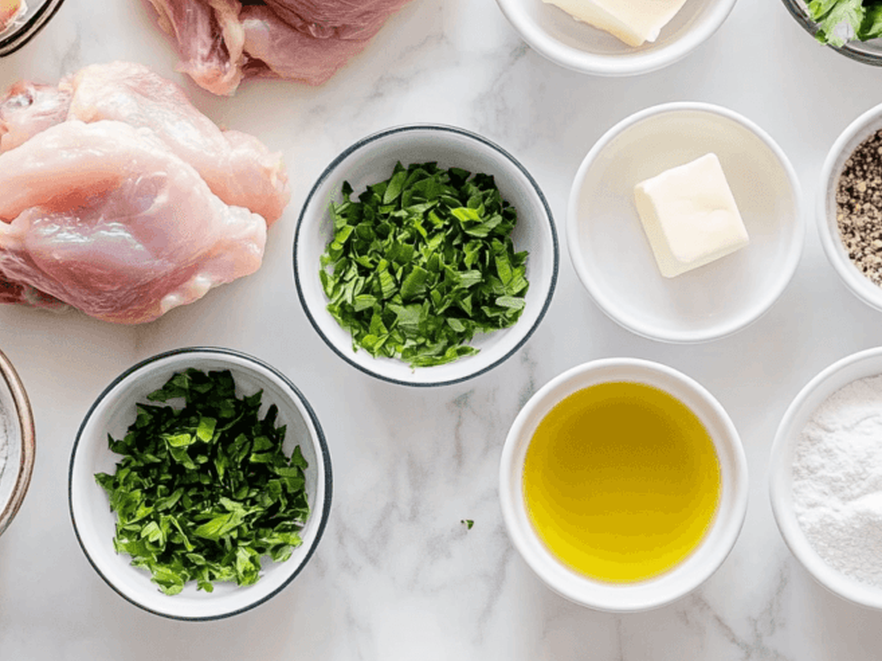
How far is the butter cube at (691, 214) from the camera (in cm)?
68.5
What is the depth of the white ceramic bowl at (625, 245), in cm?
70.6
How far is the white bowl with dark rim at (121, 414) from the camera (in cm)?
68.3
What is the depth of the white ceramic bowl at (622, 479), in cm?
68.4
